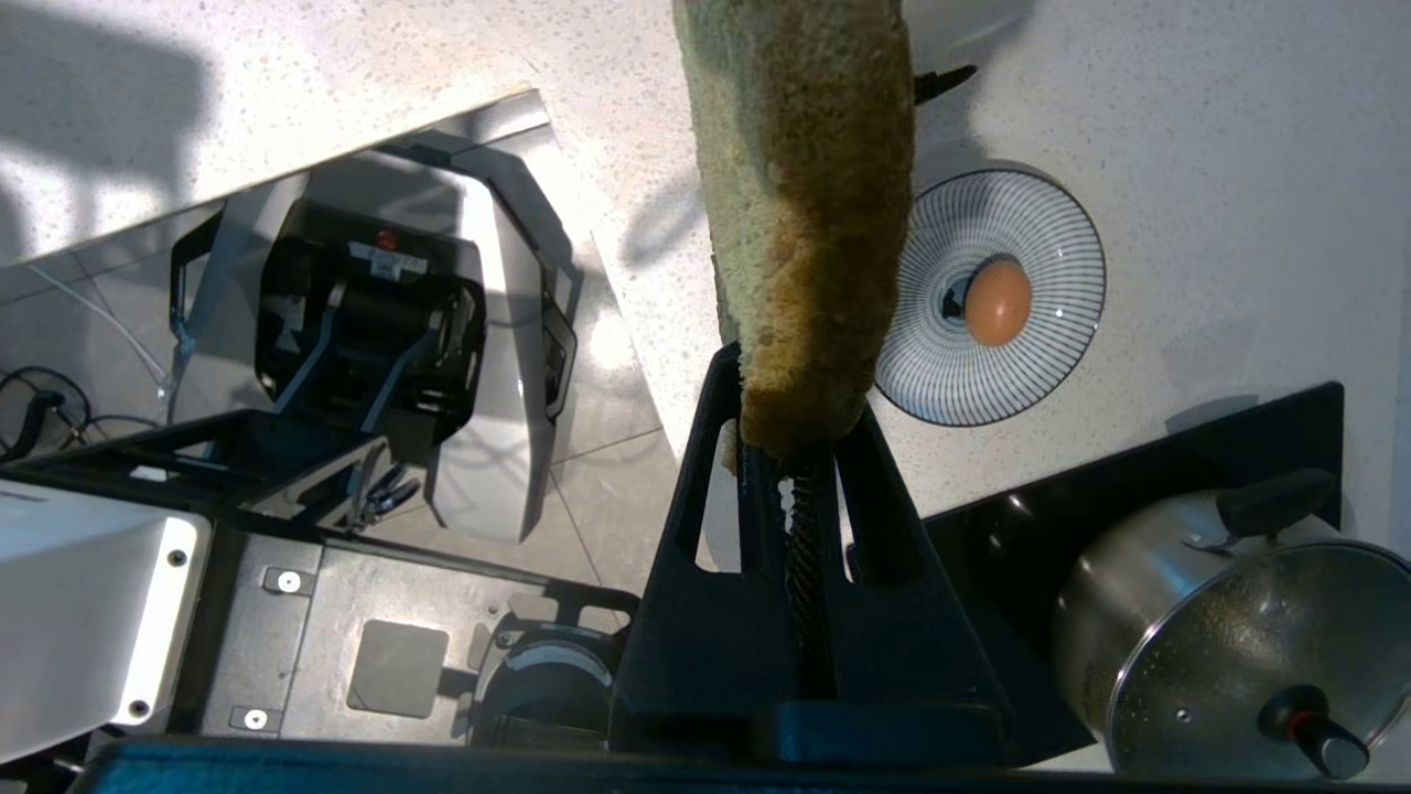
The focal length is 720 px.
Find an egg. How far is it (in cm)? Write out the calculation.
Position in the image: (1001, 293)
Edge pixels: (997, 260), (997, 345)
Apparent span = 345 - 260 = 85 px
Physical span ≈ 5.6 cm
Distance = focal length · physical span / apparent span = 720 · 5.6 / 85 = 47.4 cm
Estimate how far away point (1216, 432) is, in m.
0.59
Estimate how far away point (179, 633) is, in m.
0.43
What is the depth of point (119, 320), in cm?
118.0
